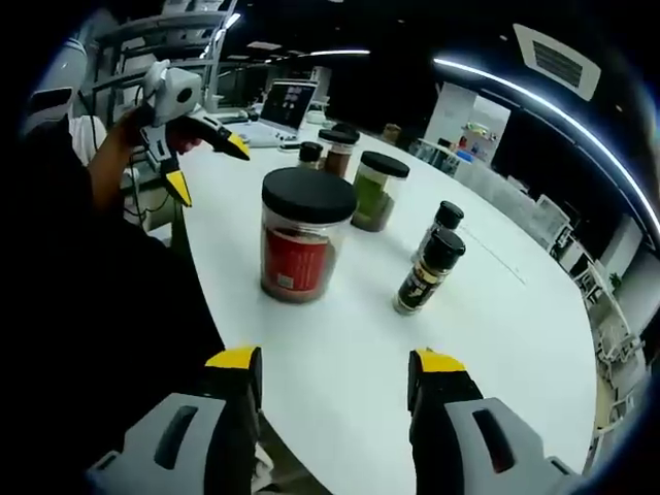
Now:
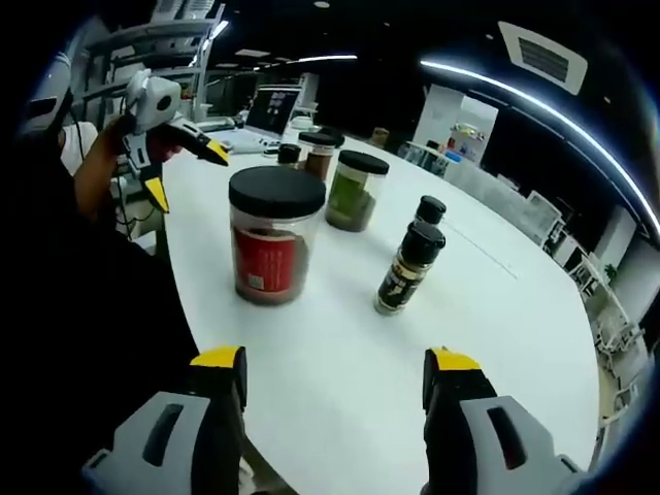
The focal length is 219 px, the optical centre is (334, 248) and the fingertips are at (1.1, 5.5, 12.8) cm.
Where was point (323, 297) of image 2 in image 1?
[346, 297]
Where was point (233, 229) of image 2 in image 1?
[265, 230]
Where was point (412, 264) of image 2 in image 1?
[433, 268]
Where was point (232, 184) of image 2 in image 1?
[266, 185]
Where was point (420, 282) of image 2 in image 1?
[438, 285]
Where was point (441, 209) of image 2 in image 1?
[459, 215]
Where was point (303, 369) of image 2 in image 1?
[327, 366]
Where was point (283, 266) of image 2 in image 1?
[312, 268]
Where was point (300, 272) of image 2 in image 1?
[327, 273]
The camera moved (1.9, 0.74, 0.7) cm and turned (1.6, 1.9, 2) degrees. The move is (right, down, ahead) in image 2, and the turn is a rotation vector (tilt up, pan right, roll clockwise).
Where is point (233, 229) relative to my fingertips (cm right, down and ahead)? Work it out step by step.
Same point in image 1: (265, 230)
Lens distortion: too large to triangulate
Depth by eye ≈ 16.3 cm
Right of the camera ≈ -8.1 cm
Down from the camera ≈ -1.6 cm
From the fingertips = (right, down, depth) − fingertips = (-8.1, -1.6, 16.3) − (1.1, 5.5, 12.8) = (-9.2, -7.1, 3.5) cm
Is that point where the fingertips would close? no
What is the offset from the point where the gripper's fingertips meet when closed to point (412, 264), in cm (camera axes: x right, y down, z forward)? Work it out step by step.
Same point in image 1: (433, 268)
Lens distortion: too large to triangulate
Depth by eye ≈ 19.3 cm
Right of the camera ≈ 7.2 cm
Down from the camera ≈ 1.4 cm
From the fingertips = (right, down, depth) − fingertips = (7.2, 1.4, 19.3) − (1.1, 5.5, 12.8) = (6.1, -4.1, 6.5) cm
Is that point where the fingertips would close? no
